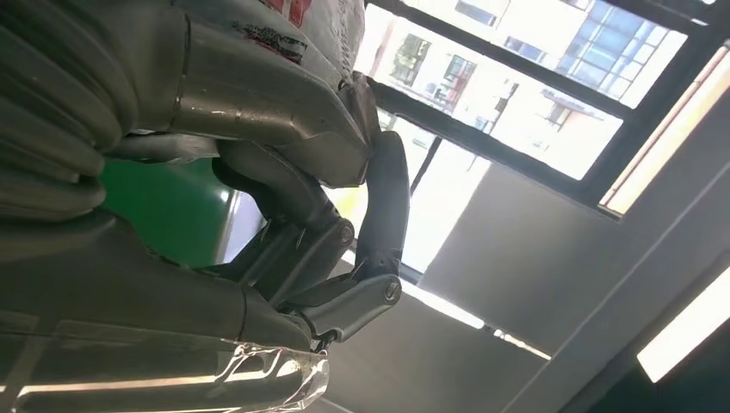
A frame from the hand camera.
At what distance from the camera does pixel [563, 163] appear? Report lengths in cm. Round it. 292 cm
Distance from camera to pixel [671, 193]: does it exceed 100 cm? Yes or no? yes
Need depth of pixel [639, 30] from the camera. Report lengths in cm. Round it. 253 cm
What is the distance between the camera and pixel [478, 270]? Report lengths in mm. 3337 mm
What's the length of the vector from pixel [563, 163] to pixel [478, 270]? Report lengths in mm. 1143 mm
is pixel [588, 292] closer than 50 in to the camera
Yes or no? no
